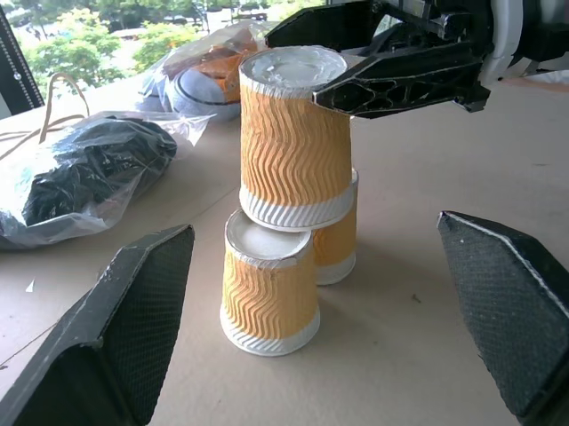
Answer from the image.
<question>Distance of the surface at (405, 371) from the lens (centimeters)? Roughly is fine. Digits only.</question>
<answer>22</answer>
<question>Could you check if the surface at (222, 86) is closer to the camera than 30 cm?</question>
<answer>No</answer>
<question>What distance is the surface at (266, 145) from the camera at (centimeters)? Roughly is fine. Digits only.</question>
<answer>18</answer>
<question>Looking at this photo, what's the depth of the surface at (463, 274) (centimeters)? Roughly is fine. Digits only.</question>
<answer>9</answer>
